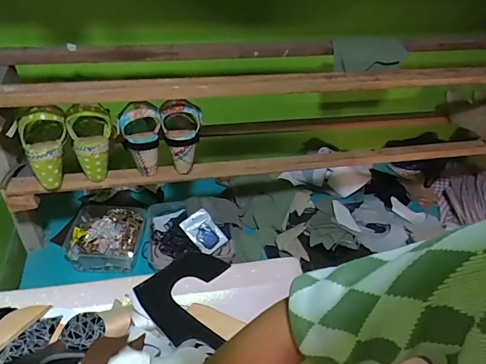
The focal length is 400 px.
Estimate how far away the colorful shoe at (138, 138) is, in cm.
79.6
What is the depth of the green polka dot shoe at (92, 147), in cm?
75.7
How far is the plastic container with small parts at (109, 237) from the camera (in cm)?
95.2
